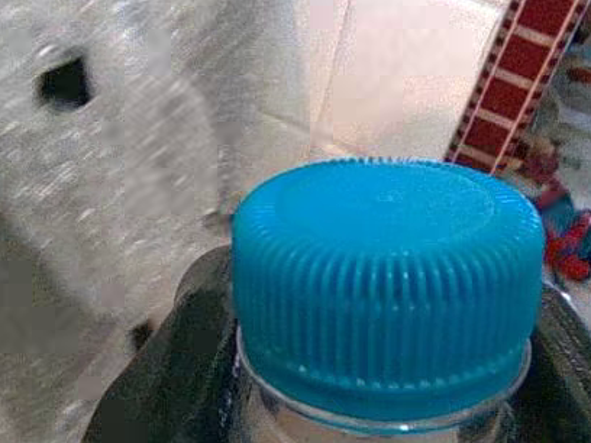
Q: Would the blue ribbed cap seen at (388, 274) go between two walls 0.8 inches apart?
A: no
Q: depth from camera for the blue ribbed cap seen at (388, 274)
A: around 2 inches
